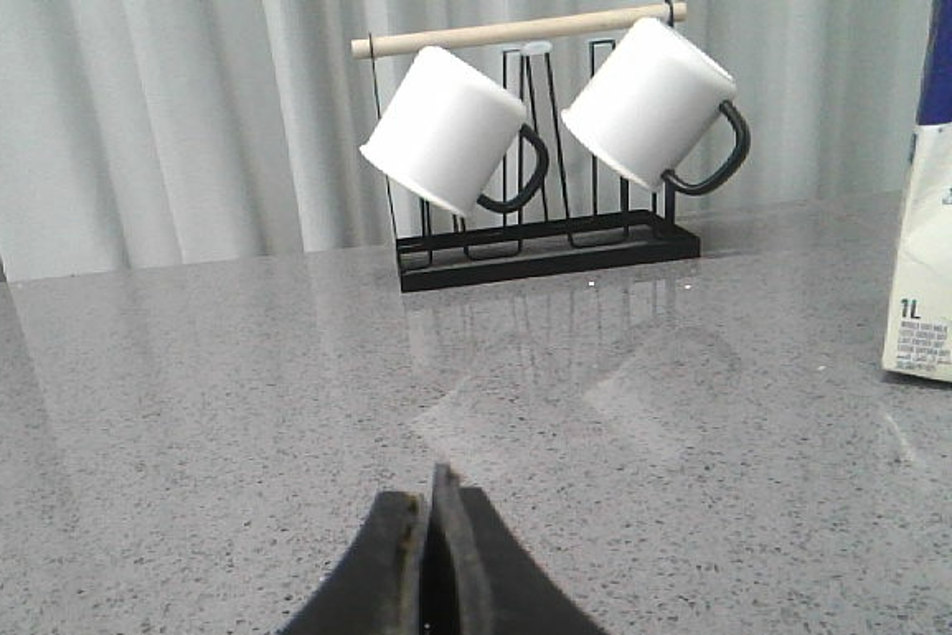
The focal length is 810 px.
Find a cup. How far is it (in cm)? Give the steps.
Position in the image: (657, 94)
Opposite edges: (602, 65), (734, 173)
Size in the image = sqrt((734 - 602)^2 + (173 - 65)^2) = 171 px
True size ≈ 11.6 cm
Distance from the camera = focal length * true size / size in the image = 810 * 11.6 / 171 = 54.9 cm
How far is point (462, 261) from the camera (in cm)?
67.5
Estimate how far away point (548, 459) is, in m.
0.341
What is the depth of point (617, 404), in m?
0.383
